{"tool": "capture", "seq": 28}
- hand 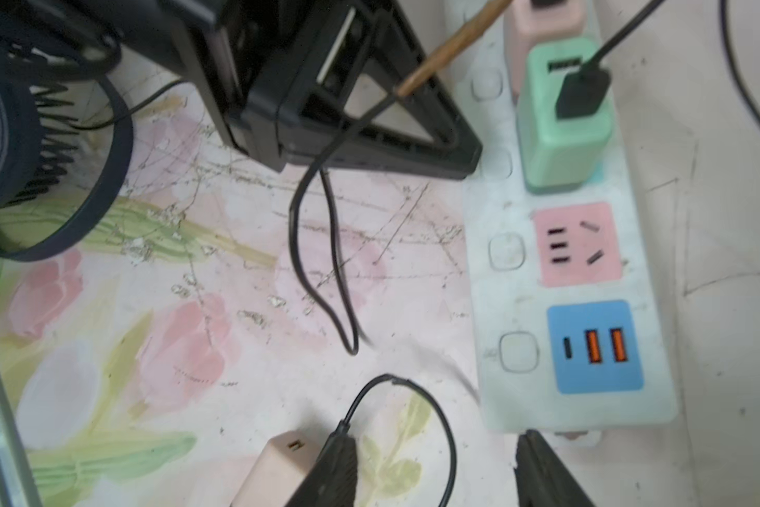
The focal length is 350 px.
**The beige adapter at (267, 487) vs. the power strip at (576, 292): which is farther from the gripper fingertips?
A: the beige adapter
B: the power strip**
A

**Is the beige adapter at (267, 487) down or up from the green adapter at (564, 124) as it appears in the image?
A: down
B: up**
A

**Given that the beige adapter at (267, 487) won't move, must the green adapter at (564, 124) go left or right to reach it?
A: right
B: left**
B

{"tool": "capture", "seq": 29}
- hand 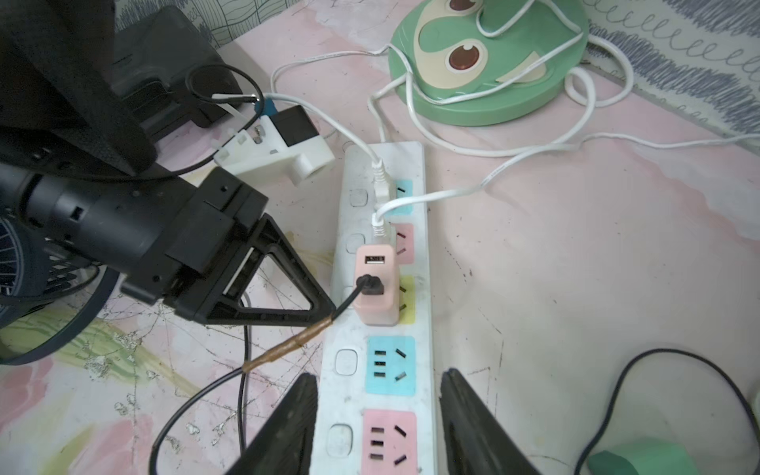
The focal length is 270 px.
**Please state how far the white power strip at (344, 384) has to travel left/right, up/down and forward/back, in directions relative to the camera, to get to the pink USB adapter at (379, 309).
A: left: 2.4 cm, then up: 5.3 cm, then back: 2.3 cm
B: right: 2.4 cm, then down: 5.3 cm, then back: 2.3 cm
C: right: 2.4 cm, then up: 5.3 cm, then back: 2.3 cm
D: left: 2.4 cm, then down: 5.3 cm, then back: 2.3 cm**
C

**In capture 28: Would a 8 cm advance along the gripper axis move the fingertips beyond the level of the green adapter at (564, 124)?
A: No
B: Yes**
B

